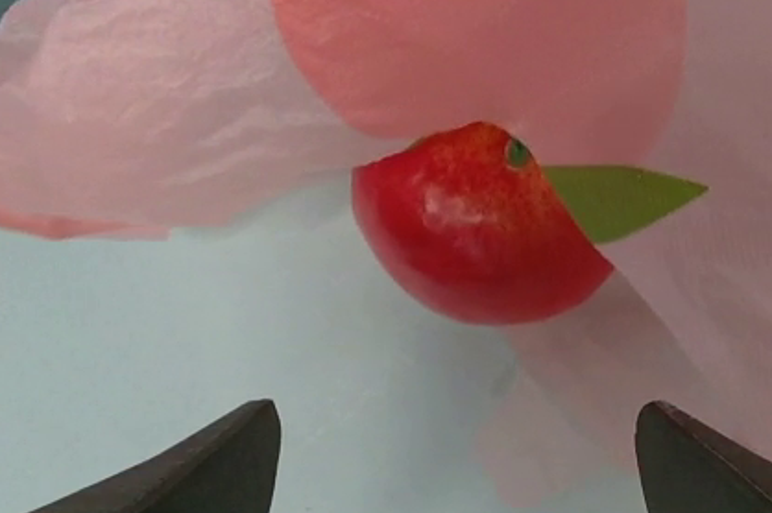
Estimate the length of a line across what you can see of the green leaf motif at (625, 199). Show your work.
Actual span ≈ 1.4 cm
Edge pixels: (625, 167), (625, 237)
Span in pixels = 237 − 167 = 70 px
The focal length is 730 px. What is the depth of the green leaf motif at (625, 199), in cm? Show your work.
Depth = focal length × actual span / span in pixels = 730 × 1.4 / 70 = 14.6 cm
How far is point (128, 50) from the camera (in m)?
0.130
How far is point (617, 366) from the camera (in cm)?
23.8
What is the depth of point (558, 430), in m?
0.243
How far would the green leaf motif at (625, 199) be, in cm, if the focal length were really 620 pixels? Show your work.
Depth = focal length × actual span / span in pixels = 620 × 1.4 / 70 = 12.4 cm
